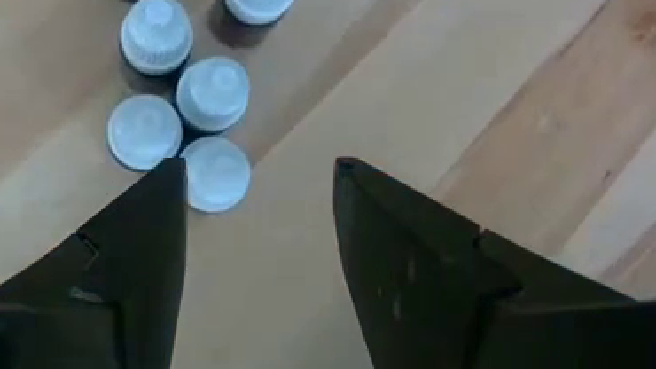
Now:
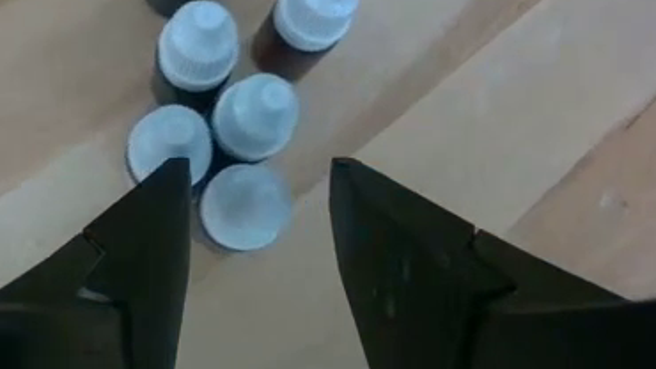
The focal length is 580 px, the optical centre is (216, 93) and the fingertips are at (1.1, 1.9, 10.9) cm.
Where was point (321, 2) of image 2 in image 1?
out of view
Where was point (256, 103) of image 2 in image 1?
[211, 86]
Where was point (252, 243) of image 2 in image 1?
[221, 206]
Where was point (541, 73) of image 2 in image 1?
[482, 11]
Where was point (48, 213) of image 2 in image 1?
[41, 196]
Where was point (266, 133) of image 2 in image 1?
[224, 109]
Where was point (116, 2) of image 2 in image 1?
out of view
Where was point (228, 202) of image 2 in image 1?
[196, 171]
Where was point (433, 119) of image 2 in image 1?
[383, 68]
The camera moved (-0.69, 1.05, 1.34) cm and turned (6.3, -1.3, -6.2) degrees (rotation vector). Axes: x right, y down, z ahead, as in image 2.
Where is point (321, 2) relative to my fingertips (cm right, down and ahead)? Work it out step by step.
In image 1: out of view, so can't triangulate
Estimated depth ≈ 12.7 cm
Right of the camera = (x - centre x) * depth / focal length = (321 - 216) * 12.7 / 580 = 2.3 cm
Down from the camera = (y - centre y) * depth / focal length = (2 - 93) * 12.7 / 580 = -2.0 cm
From the fingertips = (right, down, depth) - fingertips = (2.3, -2.0, 12.7) - (1.1, 1.9, 10.9) = (1.2, -3.9, 1.8) cm
Between the fingers? no
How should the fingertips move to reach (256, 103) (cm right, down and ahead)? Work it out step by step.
In image 1: (211, 86)
Lens distortion: small
Without the rotation = (211, 86) rotated by (-6.3, 1.3, 6.2) degrees = (221, 150)
Shift in y = 150 - 103 = 47 px
Pixels from centre = 150 - 93 = 57 px
Depth = (focal length * move down - pixels from centre * move ahead) / shift = (580 * 1.05 - 57 * 1.34) / 47 = (609 - 76.38) / 47 = 532.62 / 47 = 11.3 cm
Right of the camera = (x - centre x) * depth / focal length = (256 - 216) * 11.3 / 580 = 0.8 cm
Down from the camera = (y - centre y) * depth / focal length = (103 - 93) * 11.3 / 580 = 0.2 cm
From the fingertips = (right, down, depth) - fingertips = (0.8, 0.2, 11.3) - (1.1, 1.9, 10.9) = (-0.3, -1.7, 0.4) cm
Between the fingers? maybe
